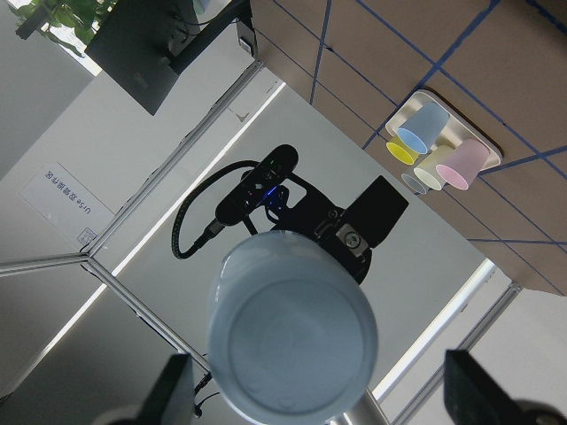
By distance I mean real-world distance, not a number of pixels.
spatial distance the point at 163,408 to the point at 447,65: 0.724 m
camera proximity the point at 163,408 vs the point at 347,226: the point at 163,408
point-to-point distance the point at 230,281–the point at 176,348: 1.366 m
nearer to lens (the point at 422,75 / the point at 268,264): the point at 268,264
